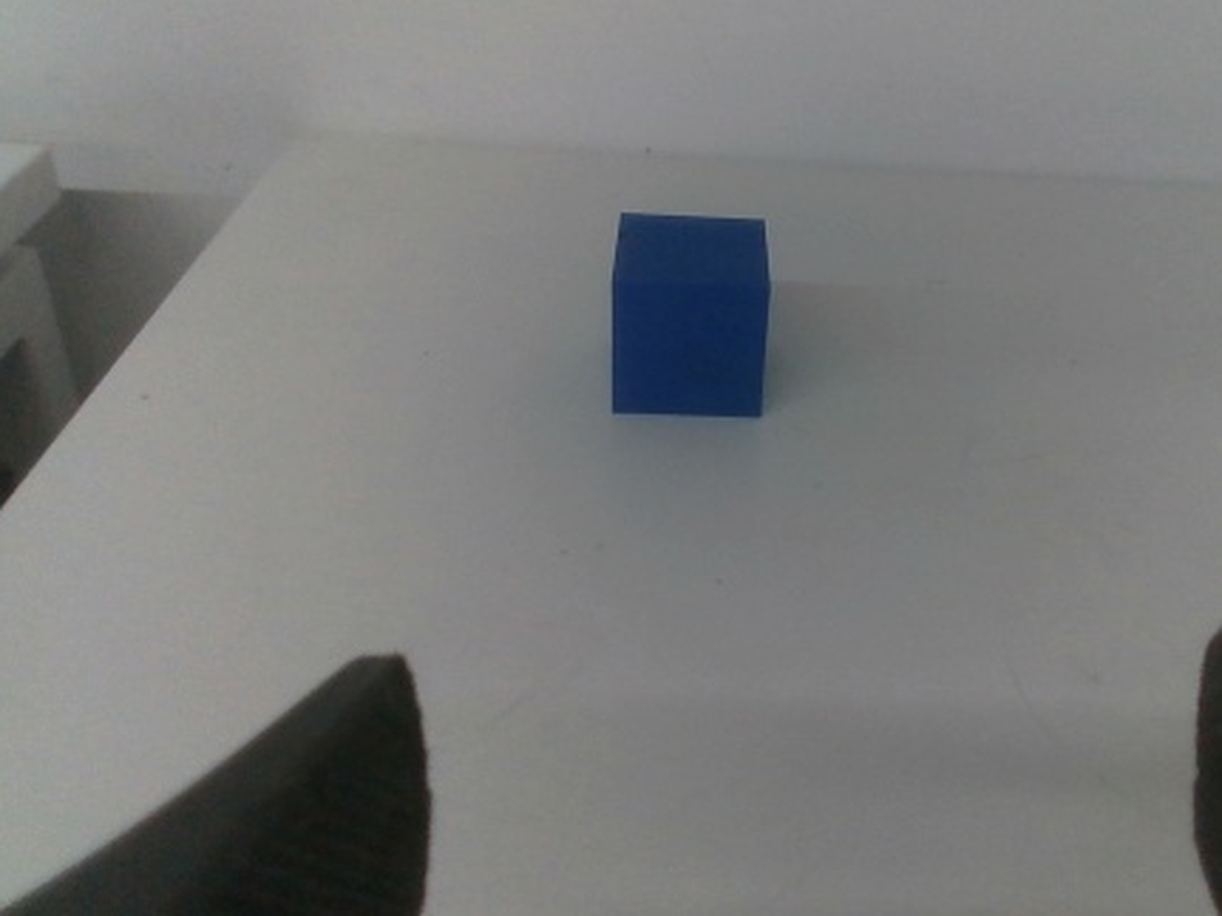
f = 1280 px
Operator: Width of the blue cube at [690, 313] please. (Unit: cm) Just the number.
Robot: 5.1
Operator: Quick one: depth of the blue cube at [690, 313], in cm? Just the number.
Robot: 41.4
